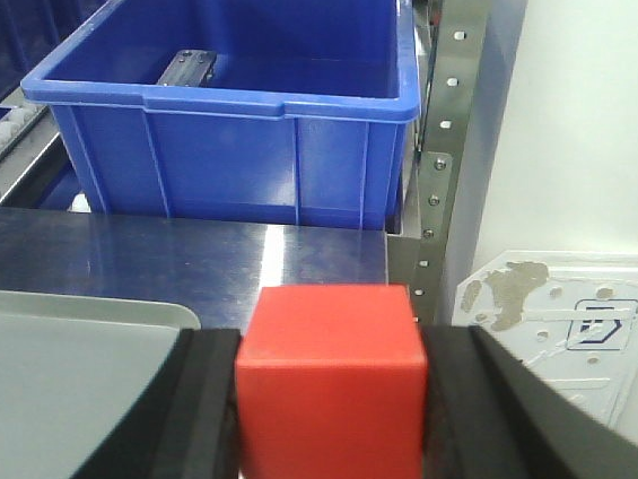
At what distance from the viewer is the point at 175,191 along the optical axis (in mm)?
572

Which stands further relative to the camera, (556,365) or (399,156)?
(556,365)

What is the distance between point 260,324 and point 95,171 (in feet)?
1.64

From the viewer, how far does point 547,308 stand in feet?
2.85

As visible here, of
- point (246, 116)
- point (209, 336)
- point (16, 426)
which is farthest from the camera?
point (246, 116)

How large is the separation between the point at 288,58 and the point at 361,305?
870mm

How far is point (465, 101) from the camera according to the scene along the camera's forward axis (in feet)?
2.08

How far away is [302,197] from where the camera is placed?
0.56m

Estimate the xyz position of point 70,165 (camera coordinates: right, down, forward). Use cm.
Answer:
(-32.1, -9.6, 73.3)

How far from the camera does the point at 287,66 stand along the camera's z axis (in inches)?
35.74

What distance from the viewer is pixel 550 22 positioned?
661 millimetres

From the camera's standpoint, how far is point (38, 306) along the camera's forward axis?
0.44 meters

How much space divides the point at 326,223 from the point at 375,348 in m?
0.48

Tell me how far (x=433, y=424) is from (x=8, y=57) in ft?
2.98

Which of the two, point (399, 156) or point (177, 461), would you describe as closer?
point (177, 461)

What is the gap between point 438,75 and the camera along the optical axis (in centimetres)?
62.3

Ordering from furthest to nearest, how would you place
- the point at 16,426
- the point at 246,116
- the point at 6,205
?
the point at 6,205 → the point at 246,116 → the point at 16,426

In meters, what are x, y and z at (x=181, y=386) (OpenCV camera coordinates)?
(-0.023, 0.025, 0.097)

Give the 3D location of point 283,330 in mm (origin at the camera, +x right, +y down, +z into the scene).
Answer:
(-7, 17, 108)

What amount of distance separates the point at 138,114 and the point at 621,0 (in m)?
0.56

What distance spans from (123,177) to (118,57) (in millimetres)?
172

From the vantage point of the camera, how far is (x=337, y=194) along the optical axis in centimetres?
55.4

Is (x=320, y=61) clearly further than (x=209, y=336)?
Yes
